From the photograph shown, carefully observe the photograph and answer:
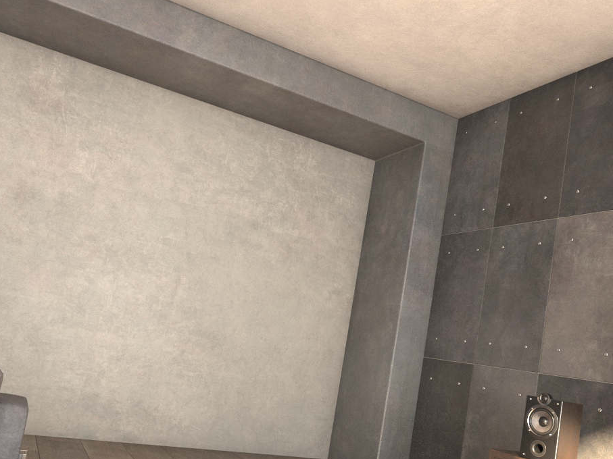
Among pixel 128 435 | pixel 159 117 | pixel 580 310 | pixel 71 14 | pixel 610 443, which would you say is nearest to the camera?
pixel 610 443

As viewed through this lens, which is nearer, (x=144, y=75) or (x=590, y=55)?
(x=590, y=55)

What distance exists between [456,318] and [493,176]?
44.0 inches

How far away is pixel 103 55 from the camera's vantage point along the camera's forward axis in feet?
14.5

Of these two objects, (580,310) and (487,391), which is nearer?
(580,310)

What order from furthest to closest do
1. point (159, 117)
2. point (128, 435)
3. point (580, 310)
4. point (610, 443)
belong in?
point (159, 117), point (128, 435), point (580, 310), point (610, 443)

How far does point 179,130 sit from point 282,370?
2.15 meters

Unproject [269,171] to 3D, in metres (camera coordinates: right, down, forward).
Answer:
(-0.32, -0.49, 5.15)

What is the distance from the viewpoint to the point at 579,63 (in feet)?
13.2

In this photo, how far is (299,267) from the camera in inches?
204

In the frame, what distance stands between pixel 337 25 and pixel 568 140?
1.70 metres

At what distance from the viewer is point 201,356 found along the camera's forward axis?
471 centimetres

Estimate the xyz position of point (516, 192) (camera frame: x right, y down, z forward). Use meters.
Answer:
(1.50, -0.26, 4.34)

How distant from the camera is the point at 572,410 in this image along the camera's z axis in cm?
308

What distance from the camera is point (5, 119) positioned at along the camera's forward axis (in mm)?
4268

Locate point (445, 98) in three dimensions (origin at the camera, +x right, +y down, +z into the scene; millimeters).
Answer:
(1095, -1032, 4850)

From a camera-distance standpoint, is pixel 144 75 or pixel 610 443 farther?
pixel 144 75

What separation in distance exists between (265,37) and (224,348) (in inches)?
94.4

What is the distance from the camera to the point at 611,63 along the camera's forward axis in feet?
12.8

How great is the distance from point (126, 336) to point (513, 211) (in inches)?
118

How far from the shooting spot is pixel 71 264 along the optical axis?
4.35 meters

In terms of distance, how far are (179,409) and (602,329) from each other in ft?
10.0

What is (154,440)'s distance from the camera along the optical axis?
4.47 meters
